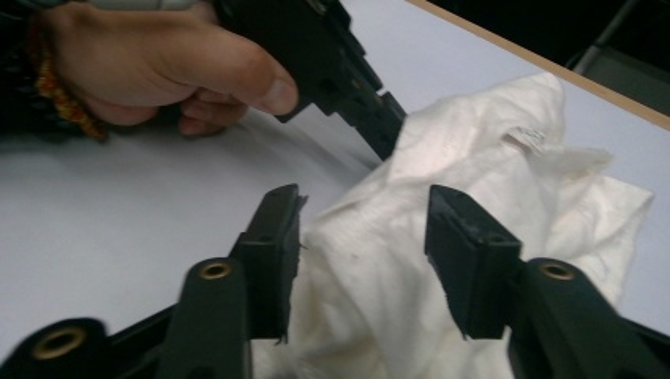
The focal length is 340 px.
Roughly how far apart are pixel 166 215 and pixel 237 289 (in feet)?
0.406

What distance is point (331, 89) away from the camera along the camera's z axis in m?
0.176

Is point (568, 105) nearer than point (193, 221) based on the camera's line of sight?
No

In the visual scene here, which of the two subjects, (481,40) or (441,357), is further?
(481,40)

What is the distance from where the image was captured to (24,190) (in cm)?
16.5

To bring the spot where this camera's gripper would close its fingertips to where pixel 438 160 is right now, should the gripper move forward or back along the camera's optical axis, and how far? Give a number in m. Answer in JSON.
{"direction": "forward", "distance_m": 0.059}

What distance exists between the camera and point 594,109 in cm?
33.2

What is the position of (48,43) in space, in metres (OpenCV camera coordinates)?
(-0.132, -0.067, 0.157)

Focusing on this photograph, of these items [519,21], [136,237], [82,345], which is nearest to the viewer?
[82,345]

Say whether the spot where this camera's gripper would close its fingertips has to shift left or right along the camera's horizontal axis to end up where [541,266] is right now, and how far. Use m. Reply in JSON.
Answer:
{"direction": "right", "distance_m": 0.032}

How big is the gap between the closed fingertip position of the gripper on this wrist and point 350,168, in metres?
0.105

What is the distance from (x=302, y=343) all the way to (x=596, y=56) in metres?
1.742

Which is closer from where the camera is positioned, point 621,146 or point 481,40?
point 621,146

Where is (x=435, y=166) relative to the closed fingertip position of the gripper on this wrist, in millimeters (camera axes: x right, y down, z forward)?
(41, -18, 57)

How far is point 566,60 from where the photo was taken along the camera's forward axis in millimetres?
1477

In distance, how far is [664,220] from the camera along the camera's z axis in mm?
236

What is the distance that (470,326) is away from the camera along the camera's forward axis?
0.076m

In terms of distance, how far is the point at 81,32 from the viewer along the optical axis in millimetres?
151

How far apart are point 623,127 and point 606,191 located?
0.158m

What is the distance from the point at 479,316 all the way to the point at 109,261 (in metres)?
0.148

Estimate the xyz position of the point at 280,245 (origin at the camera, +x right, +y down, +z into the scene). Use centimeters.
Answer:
(-1.1, 1.2, 7.2)

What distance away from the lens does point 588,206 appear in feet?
0.668

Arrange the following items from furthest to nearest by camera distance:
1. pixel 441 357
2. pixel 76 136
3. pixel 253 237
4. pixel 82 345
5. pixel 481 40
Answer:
pixel 481 40
pixel 76 136
pixel 441 357
pixel 253 237
pixel 82 345

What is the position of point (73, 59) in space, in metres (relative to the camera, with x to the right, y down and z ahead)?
(-0.119, -0.060, 0.156)

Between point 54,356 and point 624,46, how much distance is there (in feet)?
5.945

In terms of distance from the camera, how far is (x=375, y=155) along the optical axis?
0.229 metres

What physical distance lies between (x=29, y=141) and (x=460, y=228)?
224 mm
